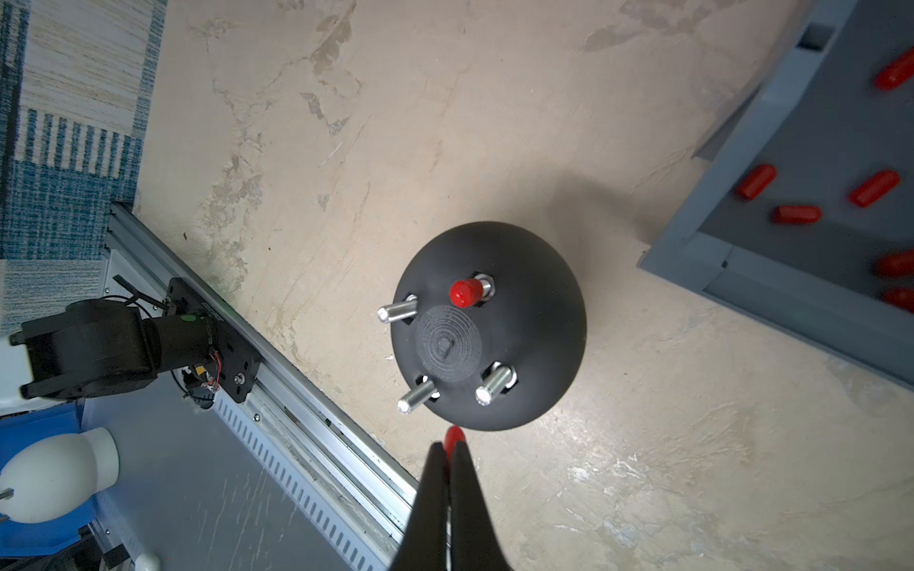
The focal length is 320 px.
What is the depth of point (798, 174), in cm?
18.4
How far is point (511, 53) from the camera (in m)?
0.251
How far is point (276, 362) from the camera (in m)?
0.387
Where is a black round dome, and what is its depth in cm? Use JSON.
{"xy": [525, 329], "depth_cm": 14.7}
